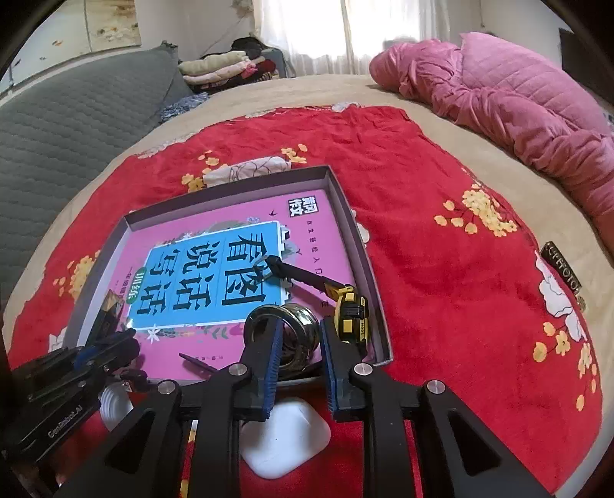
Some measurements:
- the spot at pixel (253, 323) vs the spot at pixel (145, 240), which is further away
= spot at pixel (145, 240)
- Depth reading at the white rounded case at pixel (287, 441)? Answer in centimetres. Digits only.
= 11.1
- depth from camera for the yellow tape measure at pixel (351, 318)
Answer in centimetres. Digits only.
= 11.9
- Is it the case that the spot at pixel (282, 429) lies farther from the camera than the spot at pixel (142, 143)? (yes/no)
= no
